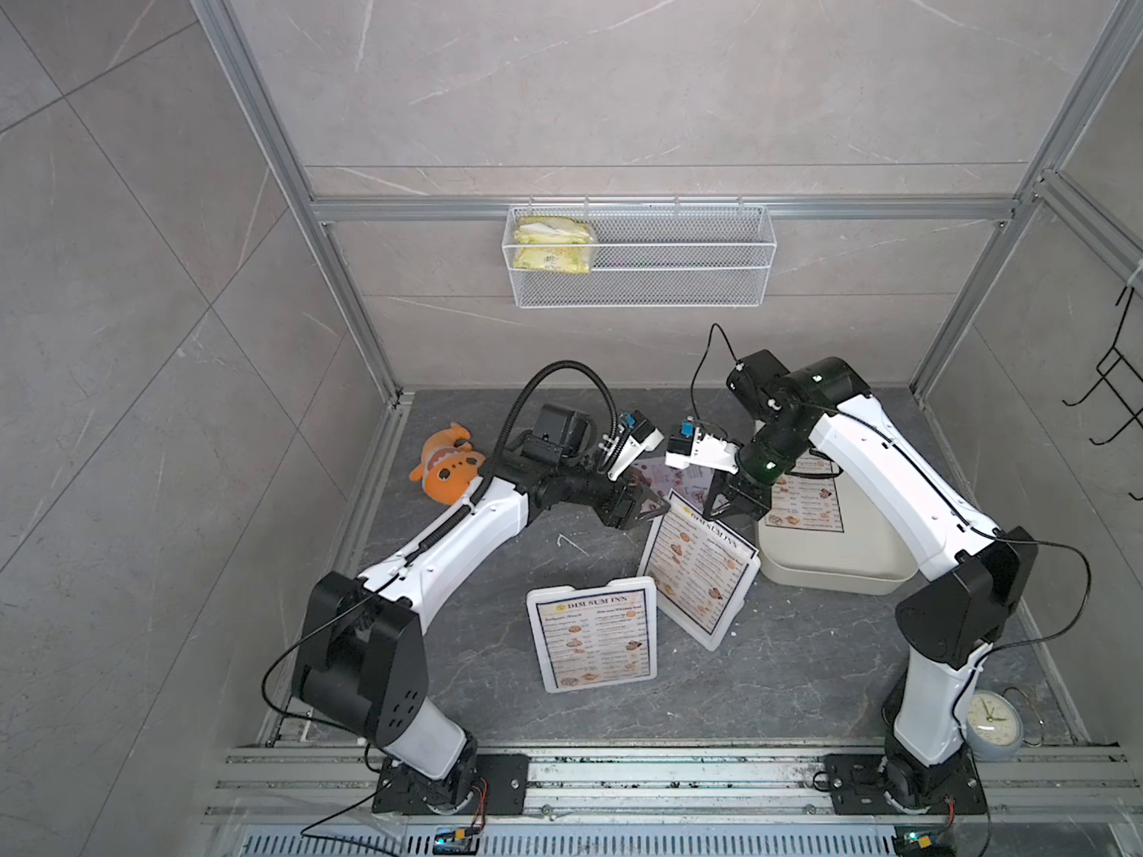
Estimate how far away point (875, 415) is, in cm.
55.4
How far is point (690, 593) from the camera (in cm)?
84.4
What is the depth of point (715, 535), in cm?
76.5
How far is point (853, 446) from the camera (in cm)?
53.6
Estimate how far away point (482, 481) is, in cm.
57.7
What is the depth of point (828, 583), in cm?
91.2
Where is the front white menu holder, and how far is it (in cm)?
(593, 637), 76.8 cm
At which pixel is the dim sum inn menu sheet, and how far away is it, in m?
(603, 637), 0.769 m
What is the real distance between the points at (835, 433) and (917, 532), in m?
0.116
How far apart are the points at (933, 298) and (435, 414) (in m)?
1.049
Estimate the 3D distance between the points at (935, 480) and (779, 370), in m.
0.212
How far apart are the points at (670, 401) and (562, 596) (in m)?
0.592
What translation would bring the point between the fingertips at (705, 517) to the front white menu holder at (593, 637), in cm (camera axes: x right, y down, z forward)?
-15.3, 16.6, 0.6
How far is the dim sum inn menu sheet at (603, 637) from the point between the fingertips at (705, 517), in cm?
21.9
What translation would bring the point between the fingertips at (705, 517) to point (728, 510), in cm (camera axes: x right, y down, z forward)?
2.8, -1.4, -2.6
